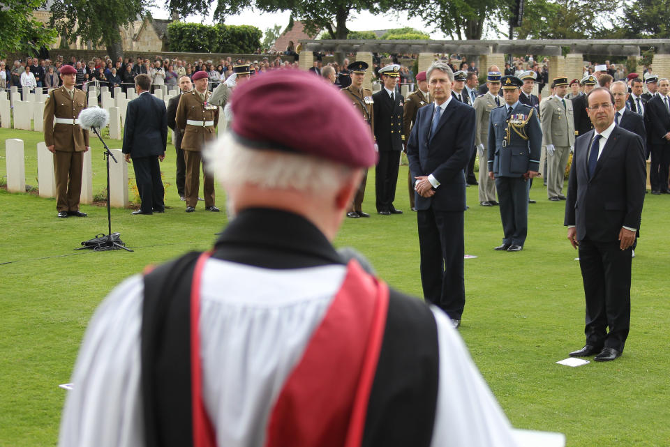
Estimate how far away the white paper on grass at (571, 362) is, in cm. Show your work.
Edge pixels: (556, 362), (590, 361)
Real size ~ 24.0 cm
Size in the image = sqrt((590 - 556)**2 + (362 - 361)**2) = 34 px
Focal length ~ 810 px
Distance from the camera = focal length * real size / size in the image = 810 * 24.0 / 34 = 571.8 cm
